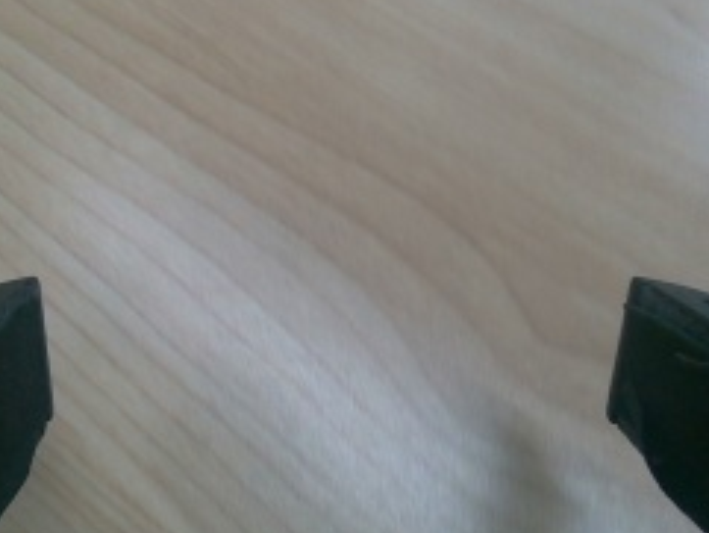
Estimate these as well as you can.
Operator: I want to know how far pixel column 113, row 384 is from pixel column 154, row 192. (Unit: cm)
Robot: Close to 4.6 centimetres.
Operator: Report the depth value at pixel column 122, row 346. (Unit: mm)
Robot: Close to 123 millimetres.
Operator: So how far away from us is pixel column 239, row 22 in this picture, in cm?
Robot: Somewhere near 17.2 centimetres.
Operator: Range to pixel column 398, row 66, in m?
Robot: The depth is 0.168 metres.
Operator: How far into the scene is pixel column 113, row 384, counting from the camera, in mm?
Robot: Depth: 119 millimetres.
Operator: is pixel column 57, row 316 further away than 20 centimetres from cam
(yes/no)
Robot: No
